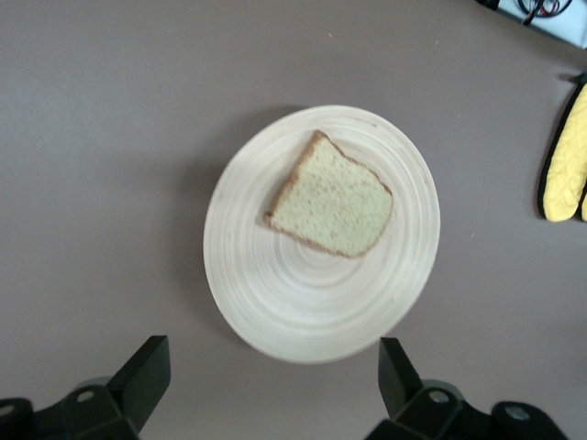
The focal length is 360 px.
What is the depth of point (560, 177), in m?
0.576
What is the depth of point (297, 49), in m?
0.399
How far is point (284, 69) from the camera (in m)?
0.399
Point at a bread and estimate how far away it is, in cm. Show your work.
Position in the image: (333, 203)
Opposite edges: (310, 245), (360, 163)
Span in pixels = sqrt((360 - 310)^2 + (245 - 163)^2) = 96 px
Actual span: about 11.1 cm
Distance from the camera = focal length * actual span / span in pixels = 360 * 11.1 / 96 = 41.6 cm
